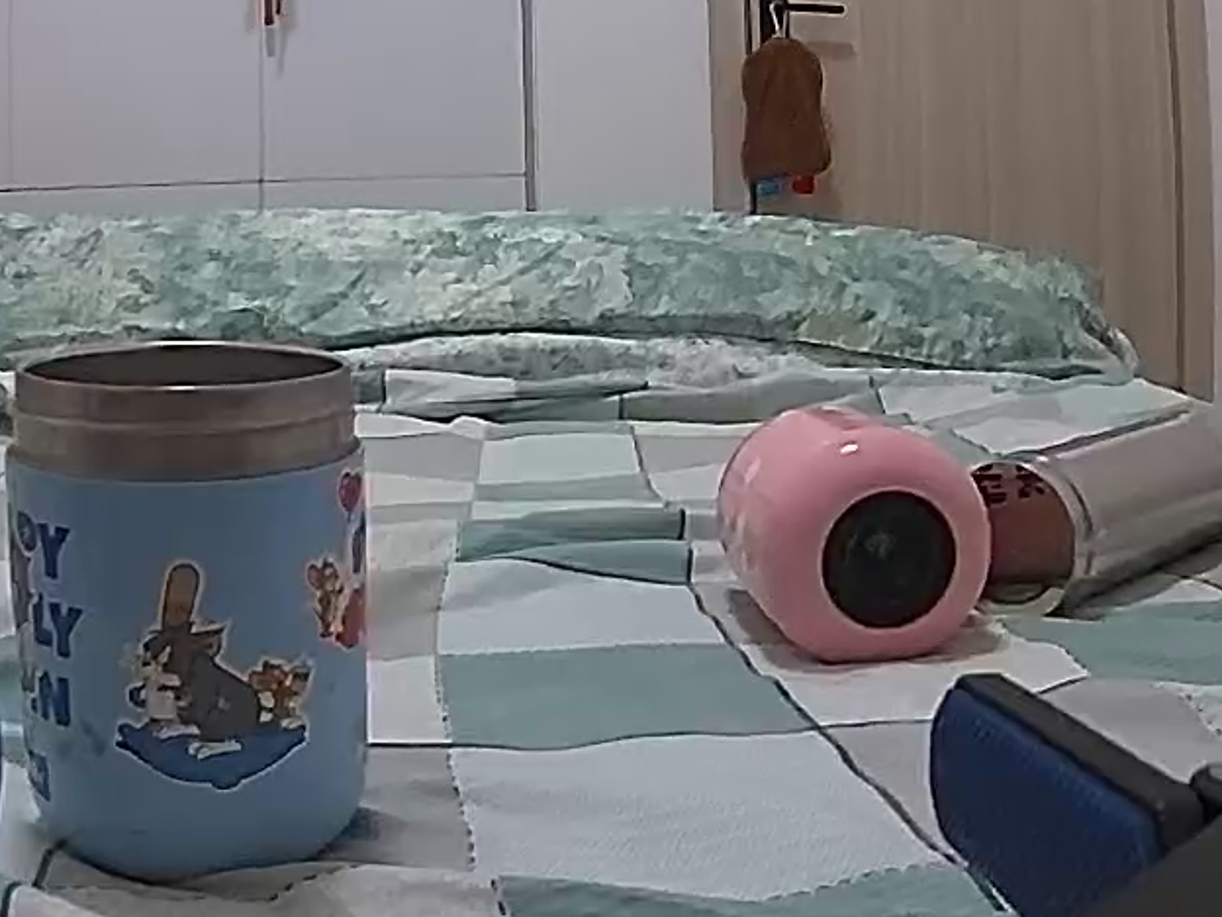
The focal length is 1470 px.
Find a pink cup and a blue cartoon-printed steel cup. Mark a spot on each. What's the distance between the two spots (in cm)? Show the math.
Pink cup: pixel (850, 520), depth: about 45.2 cm
Blue cartoon-printed steel cup: pixel (187, 492), depth: about 29.3 cm
Difference in the image plane: about 18.0 cm
Depth difference = 45.2 - 29.3 = 15.9 cm
Total distance = sqrt(difference in the image plane^2 + depth difference^2) = sqrt(18.0^2 + 15.9^2) = 24.0 cm
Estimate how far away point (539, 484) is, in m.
0.835
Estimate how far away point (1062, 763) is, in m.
0.109
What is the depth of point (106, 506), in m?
0.293
